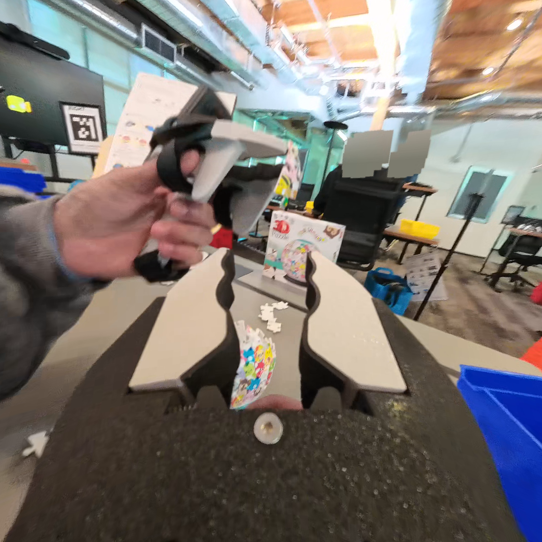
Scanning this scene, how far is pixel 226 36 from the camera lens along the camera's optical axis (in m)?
3.932

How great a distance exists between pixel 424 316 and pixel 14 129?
4912mm

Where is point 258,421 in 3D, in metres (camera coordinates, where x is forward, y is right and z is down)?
(0.051, -0.003, 0.034)

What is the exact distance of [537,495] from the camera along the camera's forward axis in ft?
0.626

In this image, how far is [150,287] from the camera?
1.712ft

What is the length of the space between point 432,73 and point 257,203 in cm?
610.3

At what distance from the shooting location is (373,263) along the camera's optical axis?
174.1cm

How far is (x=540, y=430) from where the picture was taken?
11.72 inches

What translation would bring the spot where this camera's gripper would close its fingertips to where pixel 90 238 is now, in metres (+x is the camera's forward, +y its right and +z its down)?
(0.044, -0.148, -0.016)

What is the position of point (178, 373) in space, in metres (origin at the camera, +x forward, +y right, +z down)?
(0.063, -0.026, 0.029)

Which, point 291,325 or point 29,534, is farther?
point 291,325

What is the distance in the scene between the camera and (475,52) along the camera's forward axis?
3.479 meters

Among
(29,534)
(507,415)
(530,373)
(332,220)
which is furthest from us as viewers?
(332,220)

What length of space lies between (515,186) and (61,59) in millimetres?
8098

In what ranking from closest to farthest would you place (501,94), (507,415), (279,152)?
(279,152) < (507,415) < (501,94)

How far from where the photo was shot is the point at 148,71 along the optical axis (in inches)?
190.27

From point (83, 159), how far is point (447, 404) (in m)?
5.611

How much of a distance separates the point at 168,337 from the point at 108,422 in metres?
0.025

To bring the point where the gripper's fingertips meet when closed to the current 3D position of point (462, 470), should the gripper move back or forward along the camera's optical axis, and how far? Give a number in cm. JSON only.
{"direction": "back", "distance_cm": 9.6}

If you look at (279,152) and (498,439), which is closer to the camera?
(279,152)

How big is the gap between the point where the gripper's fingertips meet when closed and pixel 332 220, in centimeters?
170.4

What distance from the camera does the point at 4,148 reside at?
2.671 m

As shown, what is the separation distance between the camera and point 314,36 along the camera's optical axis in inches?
156.94

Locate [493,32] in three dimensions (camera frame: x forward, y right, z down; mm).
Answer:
(3223, 3155, -3375)

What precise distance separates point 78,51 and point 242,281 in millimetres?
5940

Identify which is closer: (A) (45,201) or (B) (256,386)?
(A) (45,201)

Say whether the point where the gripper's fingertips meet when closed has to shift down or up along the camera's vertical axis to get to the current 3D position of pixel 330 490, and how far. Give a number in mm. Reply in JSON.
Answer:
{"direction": "down", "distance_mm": 50}
